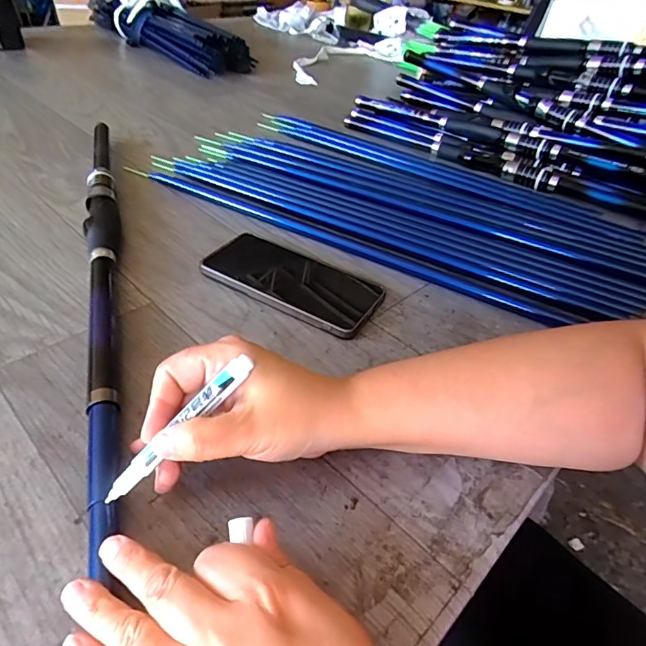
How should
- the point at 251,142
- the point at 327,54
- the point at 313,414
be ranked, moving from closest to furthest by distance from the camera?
the point at 313,414
the point at 251,142
the point at 327,54

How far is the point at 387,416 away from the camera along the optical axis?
266mm

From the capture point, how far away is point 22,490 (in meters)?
0.264

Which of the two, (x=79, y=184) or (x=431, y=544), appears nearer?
(x=431, y=544)

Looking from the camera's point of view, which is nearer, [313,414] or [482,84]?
[313,414]

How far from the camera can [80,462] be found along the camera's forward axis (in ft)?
0.916

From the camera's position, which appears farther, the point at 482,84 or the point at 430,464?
the point at 482,84

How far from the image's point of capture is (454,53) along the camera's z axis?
88.2 cm

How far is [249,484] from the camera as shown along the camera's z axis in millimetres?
277

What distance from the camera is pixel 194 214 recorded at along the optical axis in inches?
20.41

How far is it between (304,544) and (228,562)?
6.5 centimetres

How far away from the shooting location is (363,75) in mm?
1184

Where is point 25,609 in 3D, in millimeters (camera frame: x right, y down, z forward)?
(-141, 136, 221)

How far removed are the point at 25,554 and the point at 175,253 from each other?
288 millimetres

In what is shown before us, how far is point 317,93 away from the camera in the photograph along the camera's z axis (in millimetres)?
979

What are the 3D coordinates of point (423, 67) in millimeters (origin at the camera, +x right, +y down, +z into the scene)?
(179, -455, 827)

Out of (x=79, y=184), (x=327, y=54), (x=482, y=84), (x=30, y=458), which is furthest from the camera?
(x=327, y=54)

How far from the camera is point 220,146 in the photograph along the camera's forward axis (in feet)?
2.180

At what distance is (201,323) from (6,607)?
0.216m

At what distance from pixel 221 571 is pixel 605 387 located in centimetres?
22.9

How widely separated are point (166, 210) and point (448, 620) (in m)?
0.462

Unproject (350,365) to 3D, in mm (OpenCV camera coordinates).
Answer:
(21, 33, 359)

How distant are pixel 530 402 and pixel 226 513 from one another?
18.6cm
